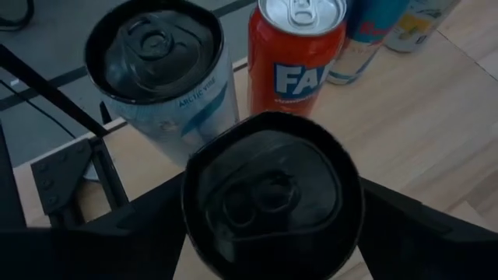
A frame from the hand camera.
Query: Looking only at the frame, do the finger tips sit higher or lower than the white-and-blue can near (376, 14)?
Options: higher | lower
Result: lower
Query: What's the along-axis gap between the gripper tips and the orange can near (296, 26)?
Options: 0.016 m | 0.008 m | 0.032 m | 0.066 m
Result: 0.066 m
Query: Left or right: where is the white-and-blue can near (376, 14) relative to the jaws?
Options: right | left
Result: right
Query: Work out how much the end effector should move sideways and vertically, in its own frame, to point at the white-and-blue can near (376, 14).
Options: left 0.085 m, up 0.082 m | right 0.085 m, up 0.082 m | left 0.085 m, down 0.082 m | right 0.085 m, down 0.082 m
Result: right 0.085 m, up 0.082 m
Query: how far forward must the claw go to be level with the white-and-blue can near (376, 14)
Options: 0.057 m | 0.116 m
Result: 0.116 m
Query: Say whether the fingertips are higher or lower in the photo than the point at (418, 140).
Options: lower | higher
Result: lower
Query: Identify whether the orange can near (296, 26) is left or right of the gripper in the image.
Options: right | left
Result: right
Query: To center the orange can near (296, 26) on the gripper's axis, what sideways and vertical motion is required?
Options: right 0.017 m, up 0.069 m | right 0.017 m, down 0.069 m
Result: right 0.017 m, up 0.069 m
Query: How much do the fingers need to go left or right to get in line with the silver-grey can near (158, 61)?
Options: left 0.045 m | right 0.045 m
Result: left 0.045 m
